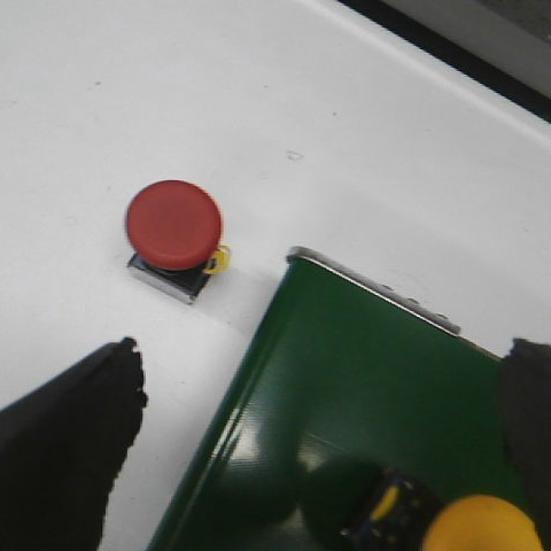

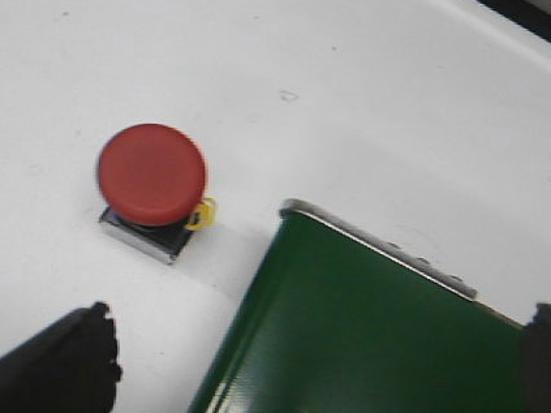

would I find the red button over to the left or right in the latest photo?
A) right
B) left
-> B
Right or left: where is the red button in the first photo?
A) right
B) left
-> B
